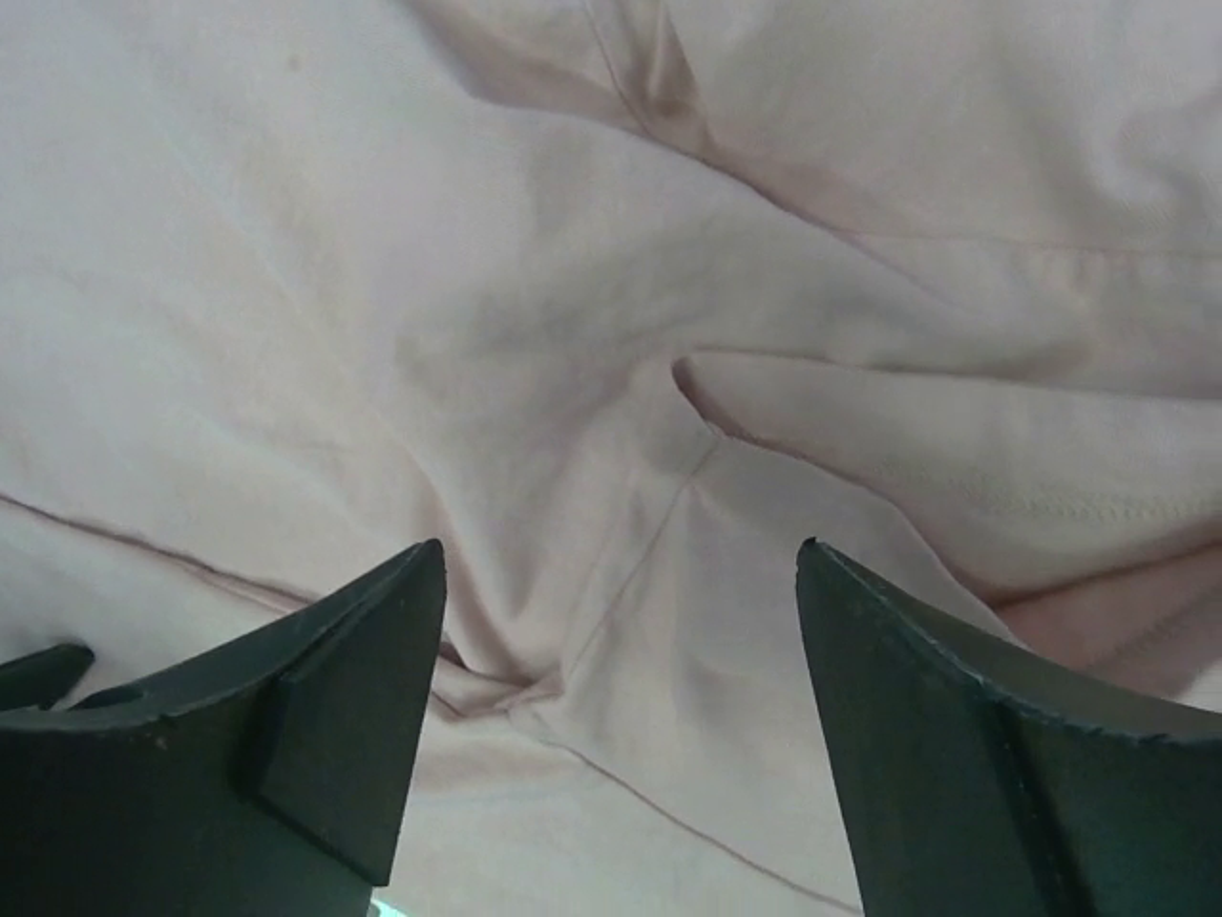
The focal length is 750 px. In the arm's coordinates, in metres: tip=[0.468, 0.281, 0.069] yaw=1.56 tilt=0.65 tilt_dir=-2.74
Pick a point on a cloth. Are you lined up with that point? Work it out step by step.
Cloth: pixel (621, 297)
Going straight down, the gripper lands at: (677, 486)
Offset right in the image ≈ -0.015 m
Offset up in the image ≈ 0.048 m
Image right, in the arm's axes = (cos(yaw), sin(yaw)) = (cos(1.56), sin(1.56)) = (0.011, 1.000)
Image up, in the arm's axes = (-sin(yaw), cos(yaw)) = (-1.000, 0.011)
Move = offset right × image right + offset up × image up = -0.015 × (0.011, 1.000) + 0.048 × (-1.000, 0.011) = (-0.048, -0.014) m
New position = tip + move = (0.468, 0.281) + (-0.048, -0.014) = (0.420, 0.267) m
Length of the move = √((-0.048)² + (-0.014)²) = 0.050 m
Lined up (within 0.02 m)? 0.050 ≥ 0.02, so no
